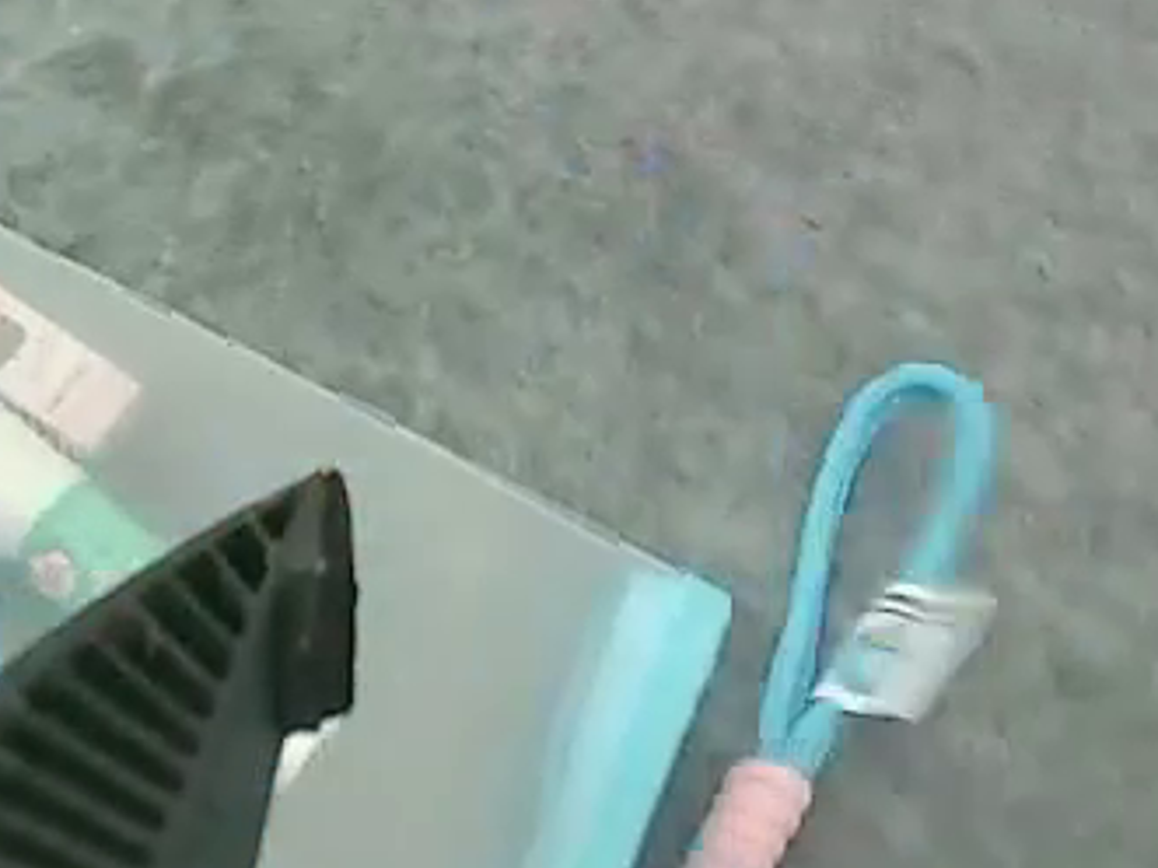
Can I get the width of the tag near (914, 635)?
0.020 meters

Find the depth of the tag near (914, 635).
0.304 meters

